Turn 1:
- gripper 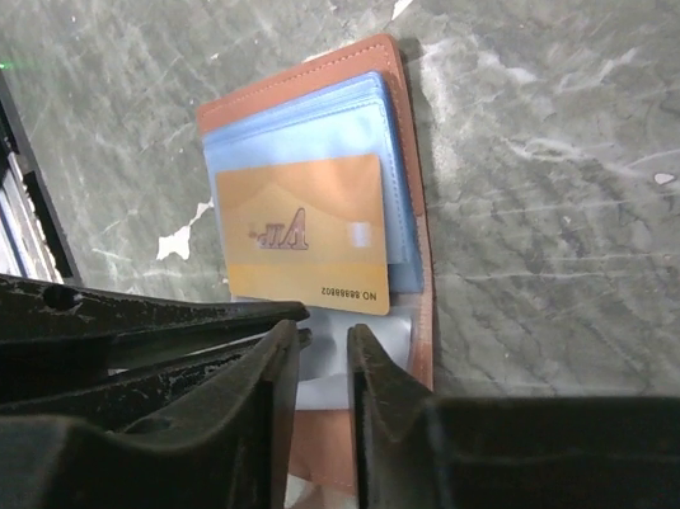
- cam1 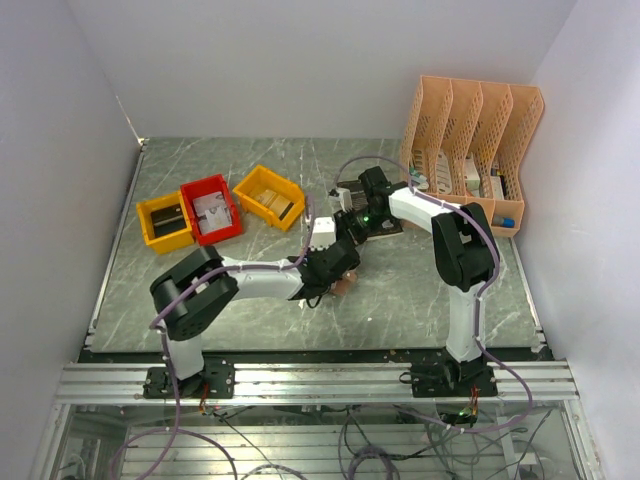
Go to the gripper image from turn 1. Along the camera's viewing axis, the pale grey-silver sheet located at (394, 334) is 0.172 m out.
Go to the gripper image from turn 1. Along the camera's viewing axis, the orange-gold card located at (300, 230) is 0.186 m out.
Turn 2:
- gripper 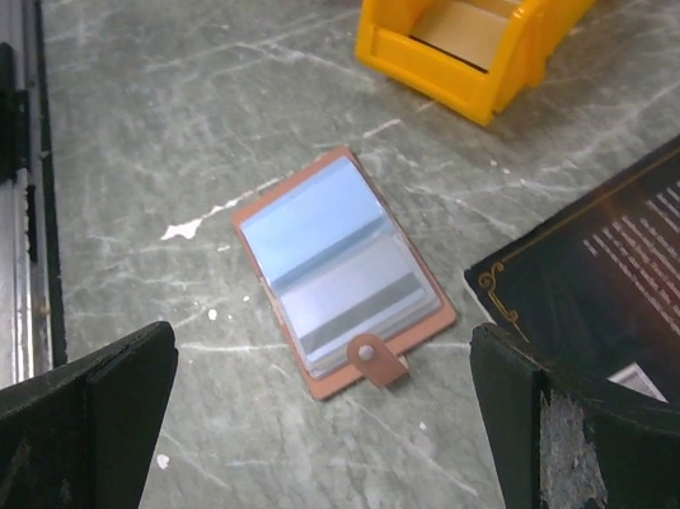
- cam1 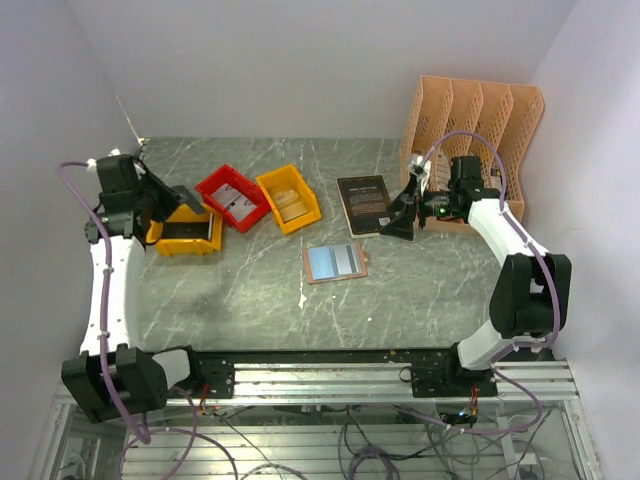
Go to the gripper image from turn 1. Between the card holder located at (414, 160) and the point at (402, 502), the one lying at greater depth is the card holder located at (414, 160).
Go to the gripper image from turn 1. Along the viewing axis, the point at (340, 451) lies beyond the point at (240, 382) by 0.093 m.
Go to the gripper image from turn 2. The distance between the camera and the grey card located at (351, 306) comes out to 0.325 m.
